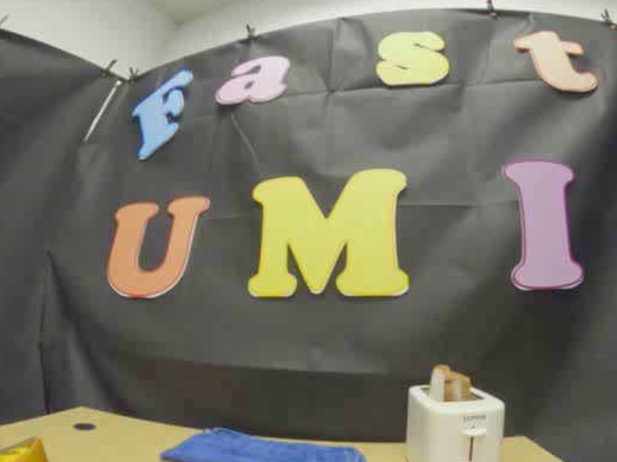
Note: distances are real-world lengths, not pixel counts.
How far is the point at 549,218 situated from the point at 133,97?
56.20 inches

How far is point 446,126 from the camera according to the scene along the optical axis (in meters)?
0.81

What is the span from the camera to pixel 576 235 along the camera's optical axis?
23.87 inches

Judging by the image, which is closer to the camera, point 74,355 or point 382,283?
point 382,283

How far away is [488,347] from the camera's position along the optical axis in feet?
2.05

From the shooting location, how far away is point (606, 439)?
0.46m

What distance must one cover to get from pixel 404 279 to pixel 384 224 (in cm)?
13.9

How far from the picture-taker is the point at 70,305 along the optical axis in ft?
3.12

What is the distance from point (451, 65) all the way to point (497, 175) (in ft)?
1.33

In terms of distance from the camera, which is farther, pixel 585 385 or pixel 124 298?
pixel 124 298

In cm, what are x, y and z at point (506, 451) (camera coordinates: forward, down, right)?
(52.2, 46.8, 37.3)

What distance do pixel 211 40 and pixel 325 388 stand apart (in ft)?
4.75

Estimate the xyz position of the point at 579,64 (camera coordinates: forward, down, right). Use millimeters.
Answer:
(729, -571, 679)

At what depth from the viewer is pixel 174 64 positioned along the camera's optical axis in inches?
50.05

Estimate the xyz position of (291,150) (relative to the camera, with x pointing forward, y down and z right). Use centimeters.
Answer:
(91.1, -22.8, -4.5)

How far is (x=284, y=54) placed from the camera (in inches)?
42.28

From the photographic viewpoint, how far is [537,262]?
61.3 cm

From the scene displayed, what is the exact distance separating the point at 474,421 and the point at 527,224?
43.9cm

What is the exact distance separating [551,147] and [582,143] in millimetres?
79

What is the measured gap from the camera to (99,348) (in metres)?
0.87

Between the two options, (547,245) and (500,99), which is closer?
(547,245)

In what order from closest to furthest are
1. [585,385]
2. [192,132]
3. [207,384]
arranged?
[585,385] < [207,384] < [192,132]

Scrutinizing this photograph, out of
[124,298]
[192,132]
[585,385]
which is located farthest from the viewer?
[192,132]
